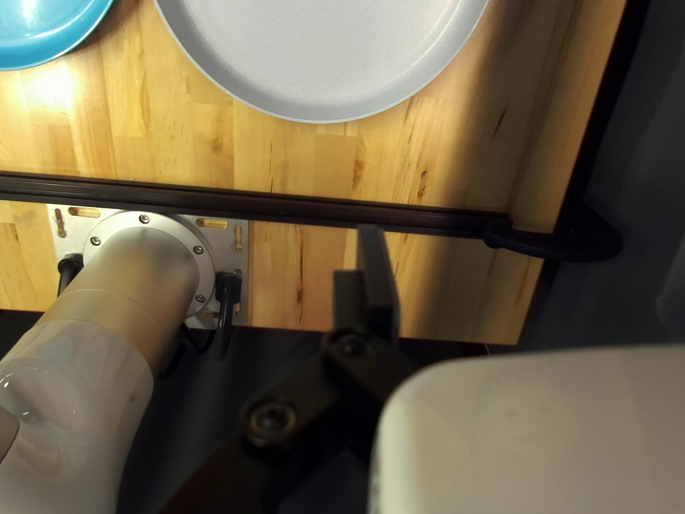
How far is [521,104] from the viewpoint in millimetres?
420

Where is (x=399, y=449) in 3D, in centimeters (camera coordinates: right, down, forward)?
(0.8, 2.6, 6.9)

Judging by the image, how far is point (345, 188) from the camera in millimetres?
454

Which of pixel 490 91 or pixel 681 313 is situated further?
pixel 490 91

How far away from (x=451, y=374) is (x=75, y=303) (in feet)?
1.107

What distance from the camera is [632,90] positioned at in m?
0.457

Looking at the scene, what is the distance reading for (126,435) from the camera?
30.3 cm

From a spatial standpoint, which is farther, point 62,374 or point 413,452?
point 62,374

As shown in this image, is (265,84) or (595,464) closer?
(595,464)

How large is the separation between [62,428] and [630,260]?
45.8 centimetres

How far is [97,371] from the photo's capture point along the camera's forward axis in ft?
1.013

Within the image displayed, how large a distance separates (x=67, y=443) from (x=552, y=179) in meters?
0.416

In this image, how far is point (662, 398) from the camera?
0.073 m

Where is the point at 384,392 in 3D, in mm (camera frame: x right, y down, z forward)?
(7, 24, 91)

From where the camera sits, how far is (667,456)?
6.5cm

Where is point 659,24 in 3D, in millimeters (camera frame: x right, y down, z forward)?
(262, -193, 428)

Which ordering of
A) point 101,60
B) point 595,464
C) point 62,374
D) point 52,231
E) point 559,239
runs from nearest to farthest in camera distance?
point 595,464 → point 62,374 → point 101,60 → point 559,239 → point 52,231

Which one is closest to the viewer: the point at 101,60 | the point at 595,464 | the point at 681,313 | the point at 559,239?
the point at 595,464

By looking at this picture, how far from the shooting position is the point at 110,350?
1.059ft

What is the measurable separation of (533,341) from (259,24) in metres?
0.433

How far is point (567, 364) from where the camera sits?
78 millimetres

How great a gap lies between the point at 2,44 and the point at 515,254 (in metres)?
0.471

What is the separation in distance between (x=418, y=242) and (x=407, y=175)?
67 millimetres
